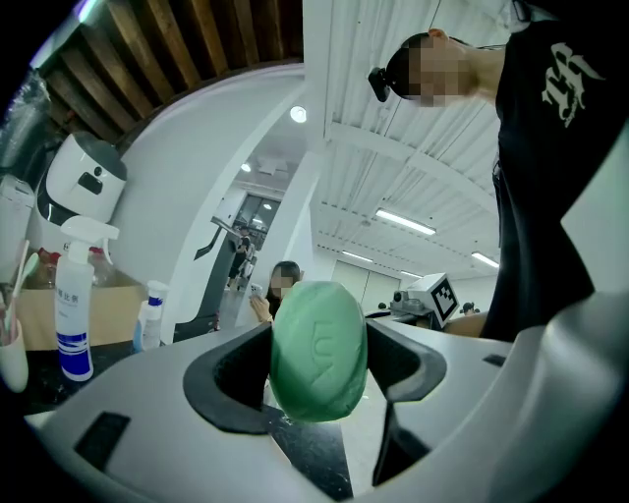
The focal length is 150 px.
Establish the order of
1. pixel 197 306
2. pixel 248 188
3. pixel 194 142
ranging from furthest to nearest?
pixel 248 188 → pixel 197 306 → pixel 194 142

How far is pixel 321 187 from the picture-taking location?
2.784 meters

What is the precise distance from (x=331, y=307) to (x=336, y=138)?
6.293 ft

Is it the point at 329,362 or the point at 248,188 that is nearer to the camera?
the point at 329,362

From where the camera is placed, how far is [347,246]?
4633mm

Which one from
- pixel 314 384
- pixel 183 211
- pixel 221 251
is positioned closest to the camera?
pixel 314 384

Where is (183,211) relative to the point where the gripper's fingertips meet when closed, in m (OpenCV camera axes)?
(-0.628, -0.232, 0.431)

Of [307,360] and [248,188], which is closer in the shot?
[307,360]

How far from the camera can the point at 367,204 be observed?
2859mm

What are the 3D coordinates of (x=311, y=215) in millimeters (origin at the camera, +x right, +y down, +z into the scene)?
(-140, -840, 3538)

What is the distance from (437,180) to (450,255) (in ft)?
9.423

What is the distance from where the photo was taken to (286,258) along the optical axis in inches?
56.97

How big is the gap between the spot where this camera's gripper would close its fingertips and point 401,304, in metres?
0.195

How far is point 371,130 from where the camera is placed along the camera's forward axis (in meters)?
1.394

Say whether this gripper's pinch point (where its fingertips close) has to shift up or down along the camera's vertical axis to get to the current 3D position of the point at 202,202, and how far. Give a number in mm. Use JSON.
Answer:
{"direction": "up", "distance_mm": 266}

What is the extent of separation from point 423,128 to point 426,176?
743mm

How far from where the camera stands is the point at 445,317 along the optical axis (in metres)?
0.175

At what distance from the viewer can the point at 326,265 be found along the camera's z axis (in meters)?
5.093

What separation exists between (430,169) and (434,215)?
1.348 m

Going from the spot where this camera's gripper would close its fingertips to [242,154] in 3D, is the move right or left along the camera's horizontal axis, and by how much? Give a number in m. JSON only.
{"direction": "left", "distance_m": 0.412}

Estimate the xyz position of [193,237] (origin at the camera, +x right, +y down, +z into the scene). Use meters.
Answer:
(-0.552, -0.058, 0.549)

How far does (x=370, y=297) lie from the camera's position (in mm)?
4754

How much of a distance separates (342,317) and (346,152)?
2285mm

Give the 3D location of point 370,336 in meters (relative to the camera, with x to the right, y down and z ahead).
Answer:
(0.038, 0.062, 0.094)

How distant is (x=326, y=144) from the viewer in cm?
163.6

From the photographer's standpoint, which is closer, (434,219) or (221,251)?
(221,251)

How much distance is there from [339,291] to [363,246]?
4.705 m
